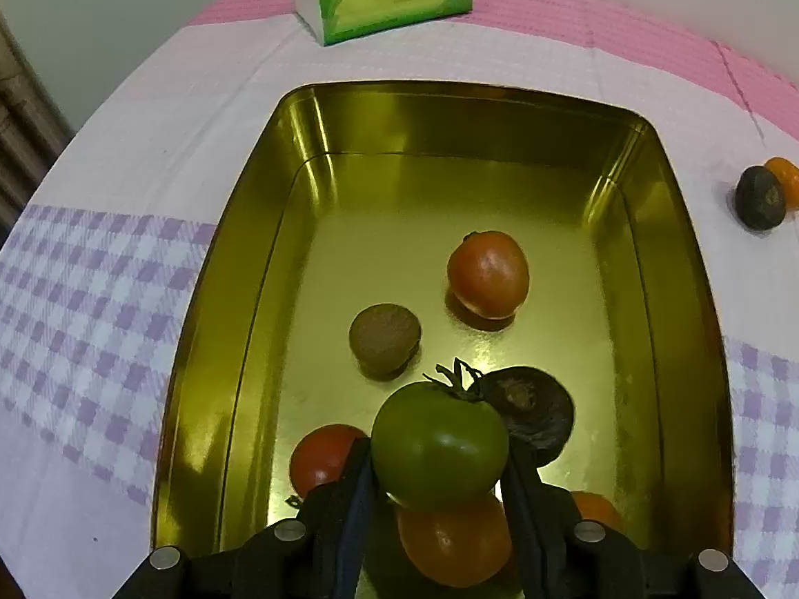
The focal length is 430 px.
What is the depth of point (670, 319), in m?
0.15
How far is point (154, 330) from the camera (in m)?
0.17
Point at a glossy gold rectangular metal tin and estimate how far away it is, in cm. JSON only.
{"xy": [352, 203], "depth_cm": 19.3}
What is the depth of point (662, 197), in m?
0.16
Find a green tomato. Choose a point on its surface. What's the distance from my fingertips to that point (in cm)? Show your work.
Where the fingertips would meet: at (435, 449), depth ≈ 13.1 cm
Green tomato: at (440, 446), depth ≈ 10.0 cm
Forward = object depth − fingertip depth = 10.0 − 13.1 = -3.1 cm
Right of the fingertips ≈ 0.1 cm
Down from the fingertips ≈ -0.9 cm
Straight-line distance = √(forward² + right² + down²) = √((-3.1)² + 0.1² + (-0.9)²) = 3.2 cm
